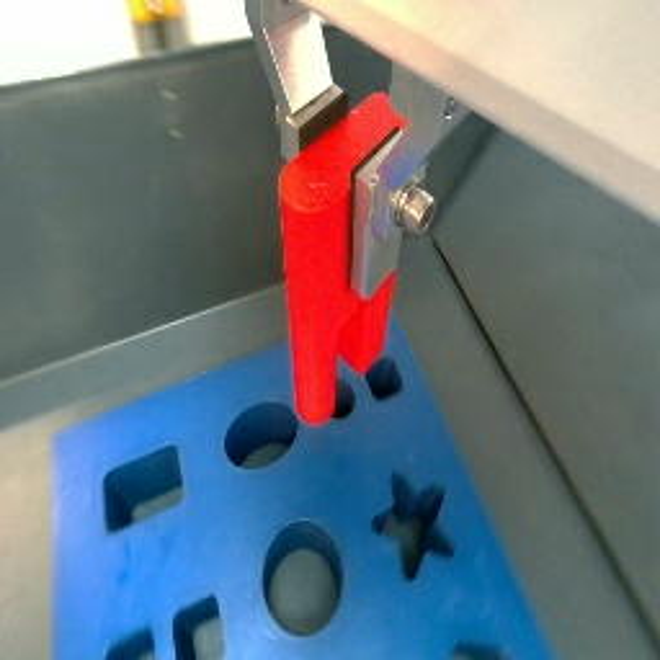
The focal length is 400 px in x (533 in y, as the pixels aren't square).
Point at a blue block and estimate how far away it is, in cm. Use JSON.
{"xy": [127, 586], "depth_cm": 20.8}
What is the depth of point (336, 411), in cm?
29.1
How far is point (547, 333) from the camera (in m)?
0.312
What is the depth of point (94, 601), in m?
0.204
